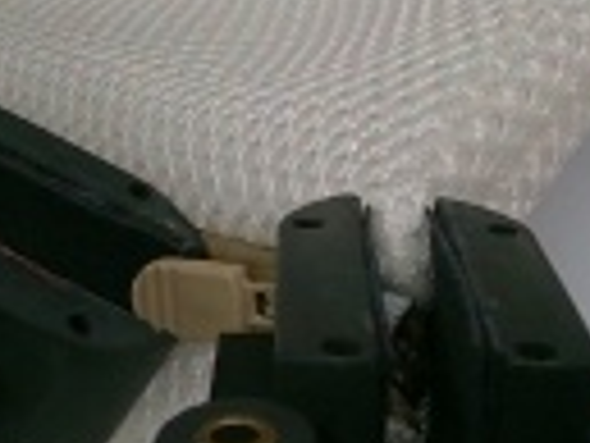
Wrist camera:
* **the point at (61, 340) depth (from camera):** 5 inches
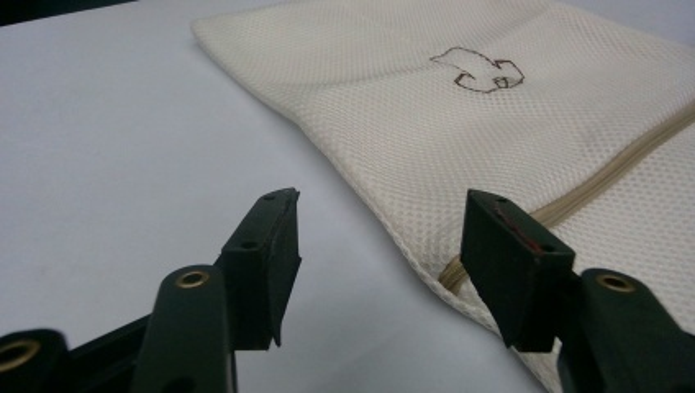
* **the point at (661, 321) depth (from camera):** 2 inches
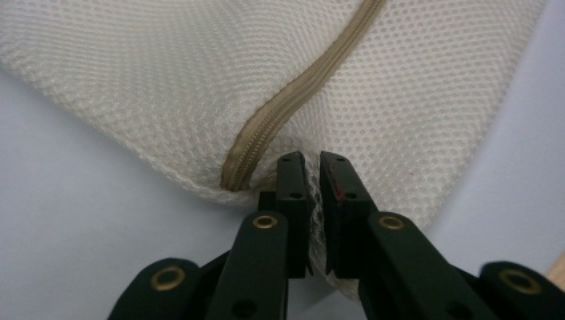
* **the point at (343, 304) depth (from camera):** 5 inches
